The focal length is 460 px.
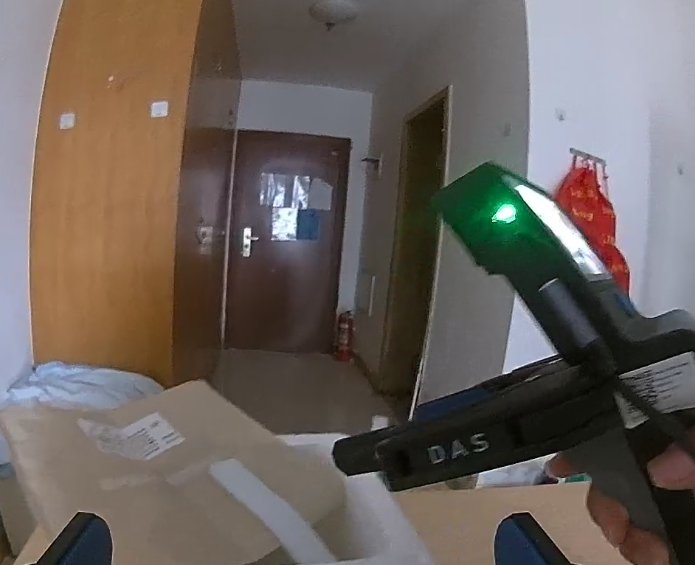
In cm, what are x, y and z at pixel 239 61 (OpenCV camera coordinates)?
(-78.8, -180.4, 325.3)

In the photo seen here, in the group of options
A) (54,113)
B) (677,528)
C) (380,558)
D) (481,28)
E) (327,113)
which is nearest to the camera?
(677,528)

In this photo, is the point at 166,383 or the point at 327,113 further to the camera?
the point at 327,113

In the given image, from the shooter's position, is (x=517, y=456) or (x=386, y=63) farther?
(x=386, y=63)

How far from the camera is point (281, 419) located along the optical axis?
259.4 cm

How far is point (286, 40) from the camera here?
9.781ft

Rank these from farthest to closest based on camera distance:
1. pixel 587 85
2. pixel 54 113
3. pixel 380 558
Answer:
1. pixel 587 85
2. pixel 54 113
3. pixel 380 558

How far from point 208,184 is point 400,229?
1.32 m

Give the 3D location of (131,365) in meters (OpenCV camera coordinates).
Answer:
(-0.794, 0.283, 1.520)

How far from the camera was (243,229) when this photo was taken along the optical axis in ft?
13.02

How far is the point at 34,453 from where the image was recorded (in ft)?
0.65

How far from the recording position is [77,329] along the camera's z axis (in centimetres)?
146.5

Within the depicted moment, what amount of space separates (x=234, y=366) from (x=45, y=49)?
2.78 meters

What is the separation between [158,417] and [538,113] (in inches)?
69.53

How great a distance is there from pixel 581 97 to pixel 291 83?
2.91 metres

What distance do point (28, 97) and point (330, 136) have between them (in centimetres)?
300.1

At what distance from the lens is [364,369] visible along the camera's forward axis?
12.021 feet

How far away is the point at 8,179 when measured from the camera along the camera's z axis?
47.27 inches

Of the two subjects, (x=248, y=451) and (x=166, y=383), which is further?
(x=166, y=383)

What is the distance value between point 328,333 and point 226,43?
106.91 inches

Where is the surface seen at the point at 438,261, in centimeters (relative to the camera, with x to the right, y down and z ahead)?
(48.6, -12.2, 240.8)

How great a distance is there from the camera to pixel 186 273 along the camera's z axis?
69.94 inches

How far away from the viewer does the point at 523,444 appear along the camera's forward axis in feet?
0.42
